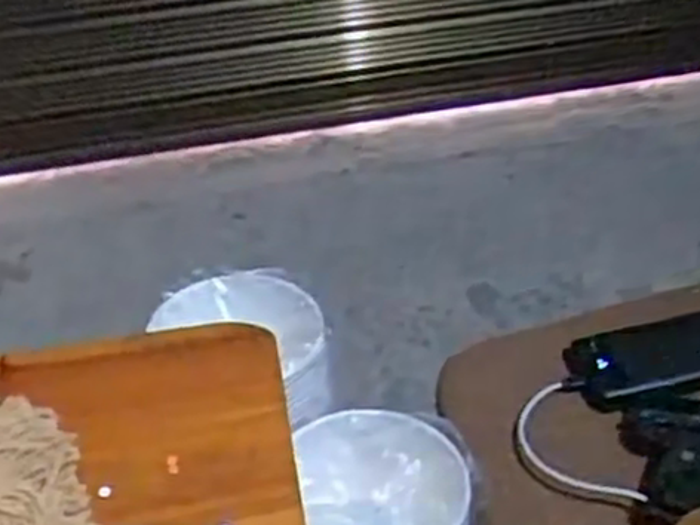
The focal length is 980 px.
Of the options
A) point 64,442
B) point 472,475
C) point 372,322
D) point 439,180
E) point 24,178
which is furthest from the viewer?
point 24,178

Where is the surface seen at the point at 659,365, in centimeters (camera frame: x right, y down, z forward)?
(27.5, 9.2, 86.6)

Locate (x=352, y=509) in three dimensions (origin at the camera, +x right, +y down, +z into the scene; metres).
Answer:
(0.002, 0.194, 0.771)

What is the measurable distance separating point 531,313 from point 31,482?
1169 millimetres

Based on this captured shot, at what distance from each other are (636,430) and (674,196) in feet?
2.946

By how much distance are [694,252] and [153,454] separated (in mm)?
1283

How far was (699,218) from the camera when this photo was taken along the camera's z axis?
1.593 m

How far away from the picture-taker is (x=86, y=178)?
5.818ft

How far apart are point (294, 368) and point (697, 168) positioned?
3.421 feet

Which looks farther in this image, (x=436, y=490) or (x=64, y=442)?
(x=436, y=490)

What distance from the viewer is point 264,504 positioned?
0.460 metres

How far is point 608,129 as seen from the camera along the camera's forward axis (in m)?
1.762

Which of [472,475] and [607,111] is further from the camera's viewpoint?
[607,111]

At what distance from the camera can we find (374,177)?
5.114 ft

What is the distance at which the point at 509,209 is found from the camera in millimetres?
1596

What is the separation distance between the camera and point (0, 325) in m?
1.517

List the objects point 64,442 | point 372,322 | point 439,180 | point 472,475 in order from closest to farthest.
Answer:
point 64,442 < point 472,475 < point 372,322 < point 439,180

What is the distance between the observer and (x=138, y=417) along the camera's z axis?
49.0 centimetres

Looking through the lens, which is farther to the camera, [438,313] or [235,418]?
[438,313]

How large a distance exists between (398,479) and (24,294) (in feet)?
2.906

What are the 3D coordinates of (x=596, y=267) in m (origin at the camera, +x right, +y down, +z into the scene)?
(0.395, 0.008, 1.560)

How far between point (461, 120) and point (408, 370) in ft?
1.889

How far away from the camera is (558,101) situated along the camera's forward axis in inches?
73.79
